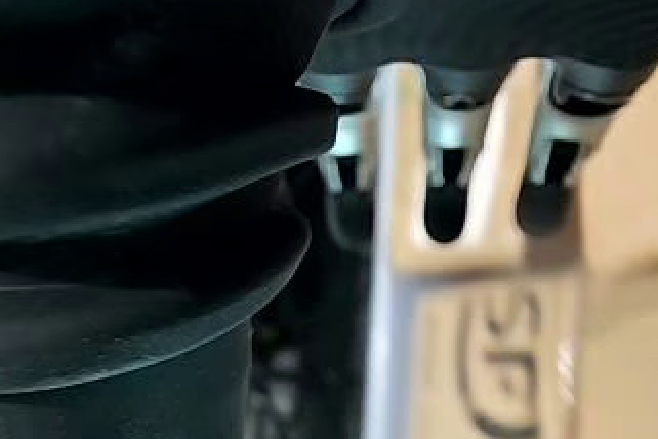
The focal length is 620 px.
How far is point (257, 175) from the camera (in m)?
0.06
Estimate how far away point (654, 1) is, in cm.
8.1
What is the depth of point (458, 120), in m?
0.14
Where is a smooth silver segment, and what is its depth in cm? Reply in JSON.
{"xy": [451, 130], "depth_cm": 14.7}
